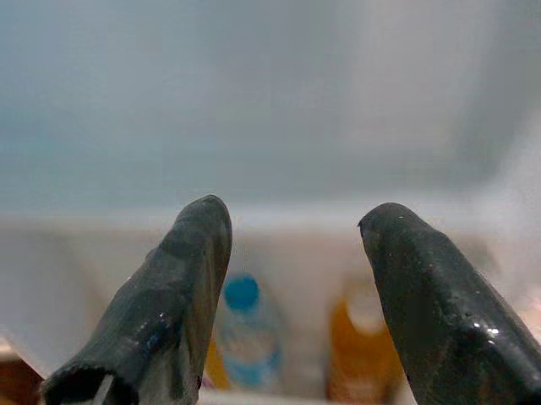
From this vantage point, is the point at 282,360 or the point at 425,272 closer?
the point at 425,272

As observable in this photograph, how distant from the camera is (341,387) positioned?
1.069 feet

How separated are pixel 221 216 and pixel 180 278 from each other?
0.100 feet

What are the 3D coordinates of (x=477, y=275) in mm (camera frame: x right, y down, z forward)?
(40, 14, 64)

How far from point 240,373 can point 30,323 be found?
0.192 meters

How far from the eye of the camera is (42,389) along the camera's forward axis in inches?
2.18

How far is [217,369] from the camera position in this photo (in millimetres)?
322

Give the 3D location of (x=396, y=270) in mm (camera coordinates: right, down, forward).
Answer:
(29, 16, 77)

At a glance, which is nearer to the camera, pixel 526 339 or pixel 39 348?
pixel 526 339

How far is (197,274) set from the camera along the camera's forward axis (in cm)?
6.5

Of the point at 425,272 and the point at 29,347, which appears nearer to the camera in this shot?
the point at 425,272

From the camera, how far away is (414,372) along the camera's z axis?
0.069 m

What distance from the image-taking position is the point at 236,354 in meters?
0.311

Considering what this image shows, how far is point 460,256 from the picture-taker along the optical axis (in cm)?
6.8

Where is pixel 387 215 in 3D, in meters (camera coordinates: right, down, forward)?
(0.031, 0.004, 0.088)

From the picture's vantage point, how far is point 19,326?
0.936ft

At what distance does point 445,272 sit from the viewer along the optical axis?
63 mm

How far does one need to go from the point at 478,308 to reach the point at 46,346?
36.8 centimetres

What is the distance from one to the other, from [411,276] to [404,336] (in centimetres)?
1.4

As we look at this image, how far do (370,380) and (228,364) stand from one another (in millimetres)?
131
